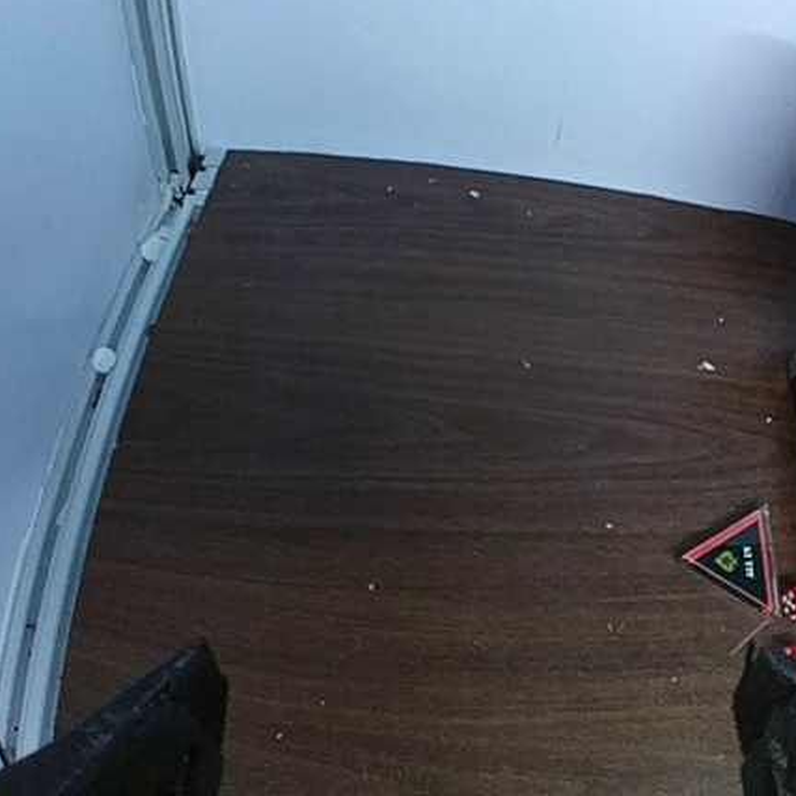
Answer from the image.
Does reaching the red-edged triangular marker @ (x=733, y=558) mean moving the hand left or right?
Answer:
Right
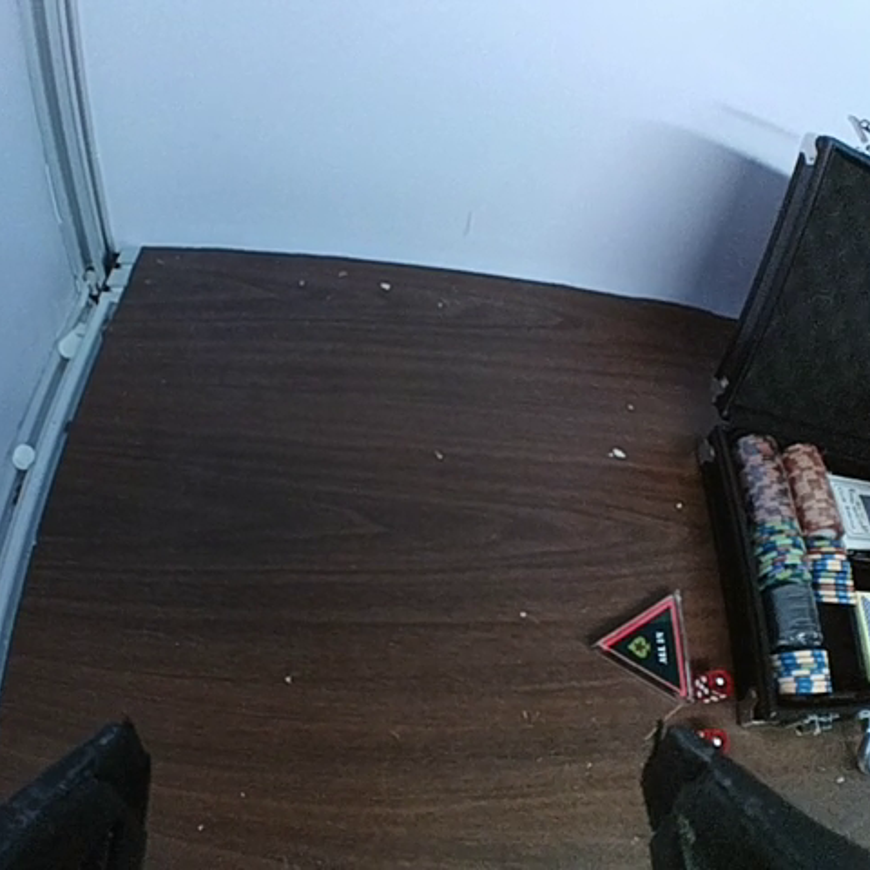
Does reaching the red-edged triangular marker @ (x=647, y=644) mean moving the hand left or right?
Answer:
Right
